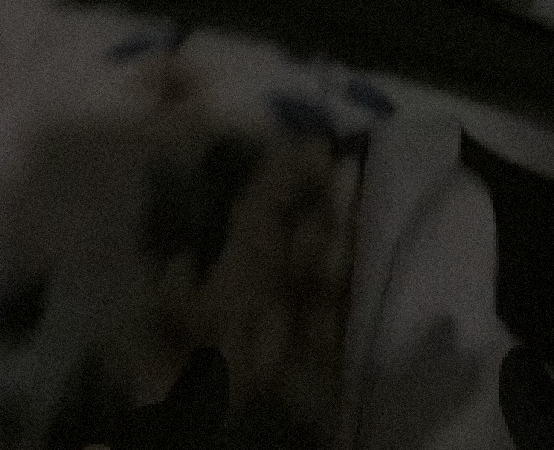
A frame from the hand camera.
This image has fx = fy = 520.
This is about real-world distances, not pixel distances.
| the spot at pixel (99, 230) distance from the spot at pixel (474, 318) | 14.4cm |
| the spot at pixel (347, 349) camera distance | 17.5cm |
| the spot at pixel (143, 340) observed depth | 15.5cm |
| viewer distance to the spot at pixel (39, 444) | 13.6cm |
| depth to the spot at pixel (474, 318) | 19.4cm |
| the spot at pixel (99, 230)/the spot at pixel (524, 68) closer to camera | The spot at pixel (99, 230) |
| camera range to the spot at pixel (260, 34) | 18.8cm |
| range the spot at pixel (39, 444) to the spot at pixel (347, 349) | 10.9cm |
